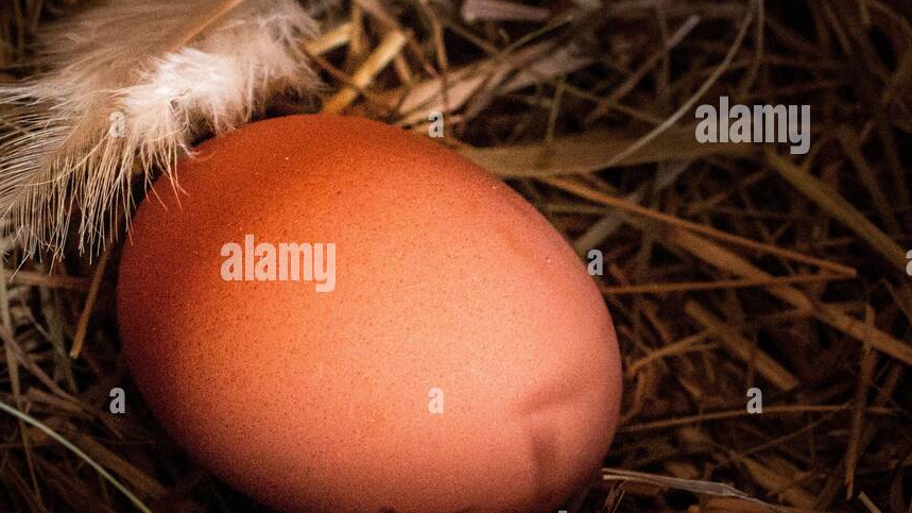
| d_depth(the point at (771, 341), the point at (265, 258)) | 3.3 cm |
| the brown egg at (366, 332) / the white feather at (132, 98) distance | 3.7 cm |
| camera-to-white feather distance | 17.0 cm |
| range the point at (162, 185) to the point at (62, 409) | 3.0 cm |
| depth of the brown egg | 16.0 cm |
| the point at (62, 409) distance to camera | 18.4 cm |
| the point at (162, 185) camera depth | 17.6 cm |
